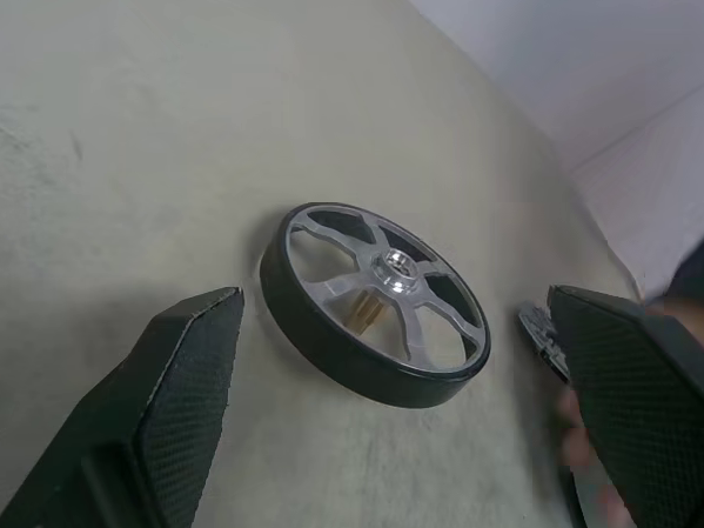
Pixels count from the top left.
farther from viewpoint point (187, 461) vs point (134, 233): point (134, 233)
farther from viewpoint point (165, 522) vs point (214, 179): point (214, 179)
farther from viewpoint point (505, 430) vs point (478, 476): point (505, 430)
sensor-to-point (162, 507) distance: 6.2 centimetres
